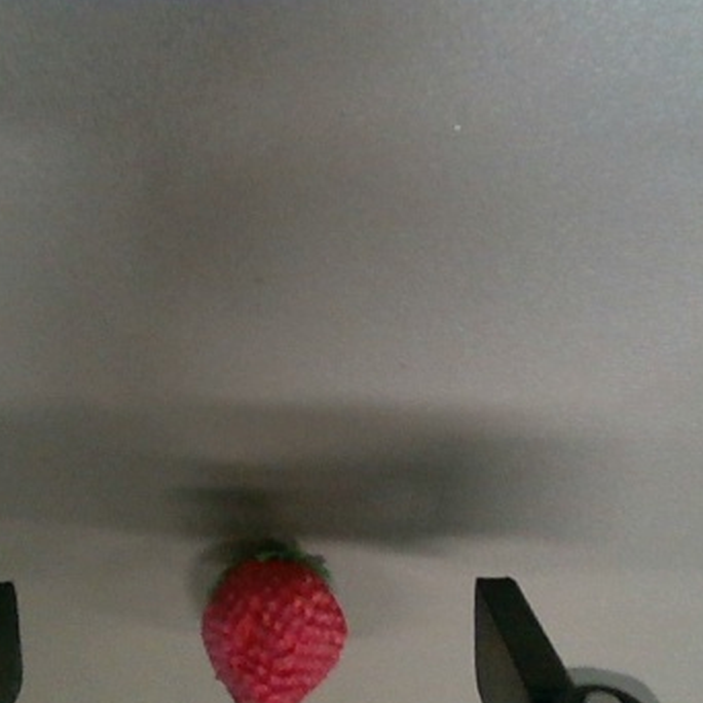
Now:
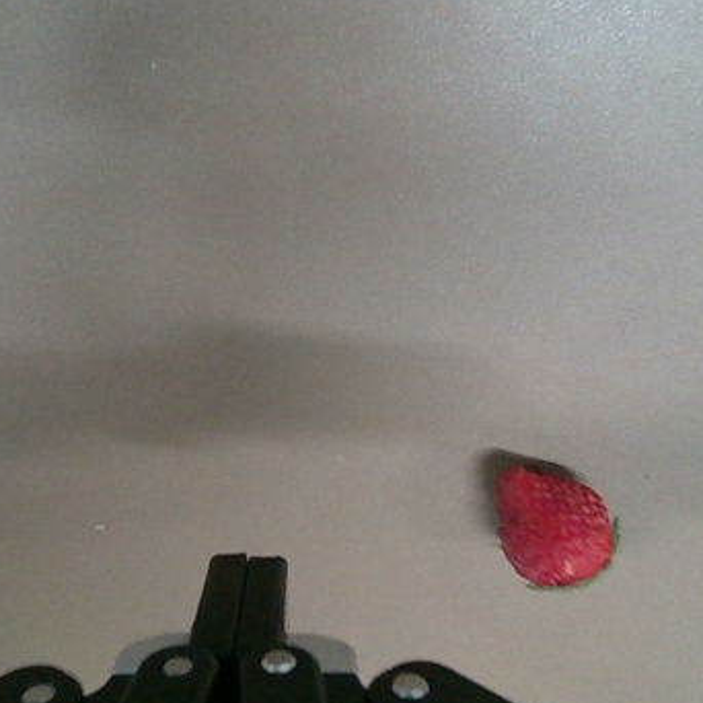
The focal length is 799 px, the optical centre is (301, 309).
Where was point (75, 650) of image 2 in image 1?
out of view
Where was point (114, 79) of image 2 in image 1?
out of view
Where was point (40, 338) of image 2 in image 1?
out of view
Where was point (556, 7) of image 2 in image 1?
out of view
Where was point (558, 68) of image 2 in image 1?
out of view
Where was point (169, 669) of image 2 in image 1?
on the gripper
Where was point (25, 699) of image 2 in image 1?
on the gripper
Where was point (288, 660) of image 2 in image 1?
on the gripper
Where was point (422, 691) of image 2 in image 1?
on the gripper
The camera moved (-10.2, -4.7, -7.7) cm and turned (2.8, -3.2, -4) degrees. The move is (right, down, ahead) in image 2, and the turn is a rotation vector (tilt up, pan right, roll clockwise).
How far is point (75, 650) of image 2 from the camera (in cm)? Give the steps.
Same point in image 1: out of view, so can't triangulate
Depth by eye: about 28.3 cm
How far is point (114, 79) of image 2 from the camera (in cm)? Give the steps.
Same point in image 1: out of view, so can't triangulate
Depth by eye: about 20.8 cm
